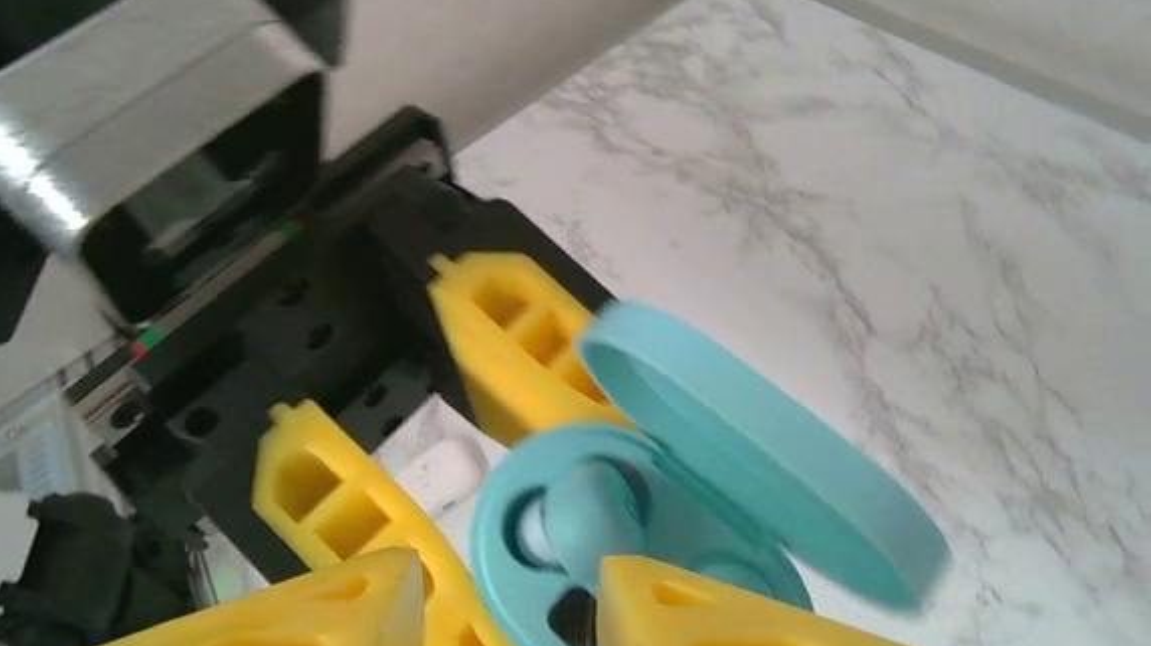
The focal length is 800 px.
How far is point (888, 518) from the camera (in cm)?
9.5
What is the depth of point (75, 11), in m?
0.170
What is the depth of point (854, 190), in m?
0.595
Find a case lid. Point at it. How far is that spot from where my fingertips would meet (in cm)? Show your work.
Where the fingertips would meet: at (510, 585), depth ≈ 9.3 cm
Case lid: at (759, 449), depth ≈ 10.0 cm
Forward = object depth - fingertip depth = 10.0 - 9.3 = 0.7 cm
Right of the fingertips ≈ 3.2 cm
Down from the fingertips ≈ -1.4 cm
Distance = sqrt(forward^2 + right^2 + down^2) = sqrt(0.7^2 + 3.2^2 + (-1.4)^2) = 3.6 cm
